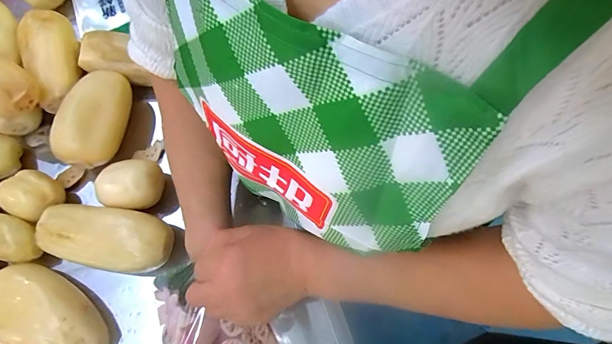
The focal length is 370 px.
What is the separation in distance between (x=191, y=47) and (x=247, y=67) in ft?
0.21

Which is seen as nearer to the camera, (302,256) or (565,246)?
(565,246)

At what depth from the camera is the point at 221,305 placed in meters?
0.32

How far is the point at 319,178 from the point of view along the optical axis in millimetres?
239

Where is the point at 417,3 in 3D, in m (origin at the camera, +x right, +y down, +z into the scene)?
(0.046, -0.070, 0.155)

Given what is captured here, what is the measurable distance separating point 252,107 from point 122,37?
0.42m

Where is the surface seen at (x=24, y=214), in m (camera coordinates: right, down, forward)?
(-0.363, 0.055, 0.483)

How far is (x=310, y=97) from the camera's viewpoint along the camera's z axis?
20.1 centimetres

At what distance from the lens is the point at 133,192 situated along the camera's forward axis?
47.7 centimetres

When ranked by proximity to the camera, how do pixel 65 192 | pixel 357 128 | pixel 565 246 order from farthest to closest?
pixel 65 192 → pixel 565 246 → pixel 357 128

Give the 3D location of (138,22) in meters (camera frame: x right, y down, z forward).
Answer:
(-0.147, -0.131, 0.327)

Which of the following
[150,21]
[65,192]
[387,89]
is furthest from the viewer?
[65,192]

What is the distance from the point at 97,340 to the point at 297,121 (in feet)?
1.29

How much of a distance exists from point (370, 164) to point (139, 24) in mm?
251

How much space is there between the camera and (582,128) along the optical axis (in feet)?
0.47

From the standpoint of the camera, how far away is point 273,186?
282mm

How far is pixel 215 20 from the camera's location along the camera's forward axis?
0.667ft

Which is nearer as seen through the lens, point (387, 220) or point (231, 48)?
point (231, 48)

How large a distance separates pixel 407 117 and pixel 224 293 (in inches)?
8.66

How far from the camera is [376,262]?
1.020 feet

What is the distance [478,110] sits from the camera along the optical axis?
0.16 meters

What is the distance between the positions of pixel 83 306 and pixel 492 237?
1.471ft

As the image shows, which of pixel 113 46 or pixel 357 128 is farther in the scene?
pixel 113 46
